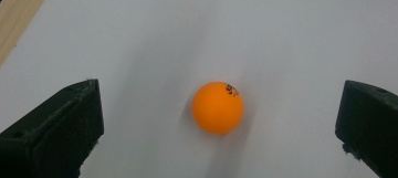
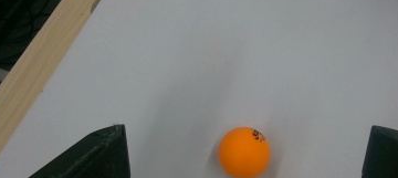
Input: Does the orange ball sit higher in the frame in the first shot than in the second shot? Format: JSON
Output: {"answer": "yes"}
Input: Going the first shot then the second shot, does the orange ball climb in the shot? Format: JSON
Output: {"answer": "no"}
